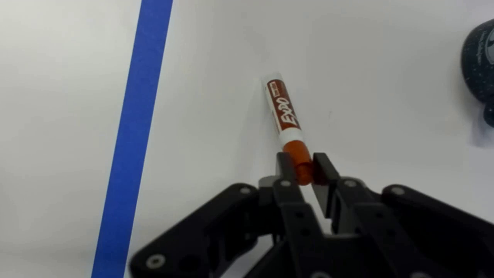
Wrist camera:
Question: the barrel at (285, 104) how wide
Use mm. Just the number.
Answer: 16

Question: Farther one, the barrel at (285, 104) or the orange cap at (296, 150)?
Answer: barrel

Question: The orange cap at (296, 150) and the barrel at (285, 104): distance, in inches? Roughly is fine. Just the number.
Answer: 2

